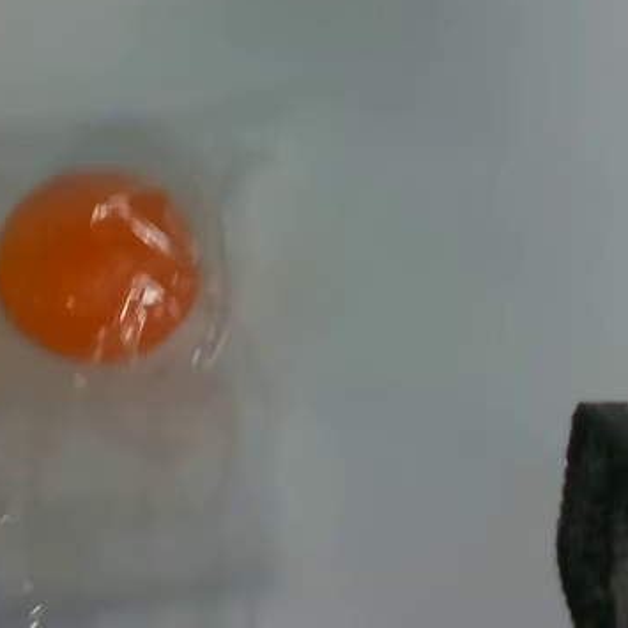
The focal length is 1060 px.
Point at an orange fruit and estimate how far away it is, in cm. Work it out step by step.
Position in the image: (94, 266)
Edges: (98, 172), (98, 361)
Size in the image = 361 - 172 = 189 px
Physical size ~ 7.3 cm
Distance = focal length * physical size / size in the image = 1060 * 7.3 / 189 = 40.9 cm
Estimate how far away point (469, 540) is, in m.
0.387
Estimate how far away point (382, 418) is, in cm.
41.2
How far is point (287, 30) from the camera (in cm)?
50.4
